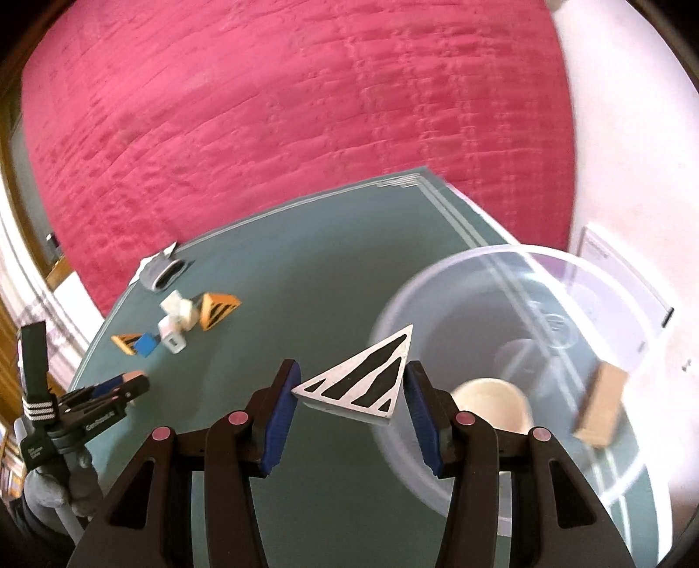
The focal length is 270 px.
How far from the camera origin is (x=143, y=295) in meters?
0.45

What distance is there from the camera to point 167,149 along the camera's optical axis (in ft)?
1.50

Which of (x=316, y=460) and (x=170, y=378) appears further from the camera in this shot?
(x=170, y=378)

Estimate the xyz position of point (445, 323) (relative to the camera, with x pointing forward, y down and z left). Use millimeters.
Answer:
(214, 23, -79)

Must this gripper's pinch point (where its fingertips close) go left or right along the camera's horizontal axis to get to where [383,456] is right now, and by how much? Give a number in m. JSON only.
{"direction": "right", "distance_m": 0.020}

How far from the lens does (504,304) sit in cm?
21.1

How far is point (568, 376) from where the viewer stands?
143mm

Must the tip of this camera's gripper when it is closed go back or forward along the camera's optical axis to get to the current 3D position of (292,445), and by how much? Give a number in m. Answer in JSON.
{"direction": "forward", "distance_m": 0.041}

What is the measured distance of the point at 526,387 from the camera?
15.2 centimetres

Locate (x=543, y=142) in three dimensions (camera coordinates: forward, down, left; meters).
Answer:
(0.478, -0.396, -0.499)

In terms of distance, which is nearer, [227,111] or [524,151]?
[227,111]

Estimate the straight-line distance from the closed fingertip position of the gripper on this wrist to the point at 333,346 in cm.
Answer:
10.4

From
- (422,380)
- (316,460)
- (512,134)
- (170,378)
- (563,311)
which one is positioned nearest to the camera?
(422,380)

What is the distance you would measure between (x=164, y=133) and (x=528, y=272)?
73.3 centimetres

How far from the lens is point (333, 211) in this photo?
456mm

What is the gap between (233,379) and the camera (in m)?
0.23

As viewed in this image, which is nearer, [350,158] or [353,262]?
[353,262]

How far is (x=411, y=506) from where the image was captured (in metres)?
0.12

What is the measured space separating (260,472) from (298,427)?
13.0 centimetres

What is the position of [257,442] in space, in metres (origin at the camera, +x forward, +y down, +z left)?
(0.067, 0.043, 0.027)

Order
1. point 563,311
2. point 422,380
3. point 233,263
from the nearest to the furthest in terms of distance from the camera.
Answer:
point 422,380
point 563,311
point 233,263

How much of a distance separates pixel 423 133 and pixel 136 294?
731 mm

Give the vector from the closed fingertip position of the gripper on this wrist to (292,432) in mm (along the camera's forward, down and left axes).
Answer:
(49, 64, 44)

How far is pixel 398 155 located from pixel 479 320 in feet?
1.50

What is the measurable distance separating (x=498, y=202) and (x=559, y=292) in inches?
18.99

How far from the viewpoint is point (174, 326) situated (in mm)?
284

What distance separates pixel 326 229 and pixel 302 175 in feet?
0.72
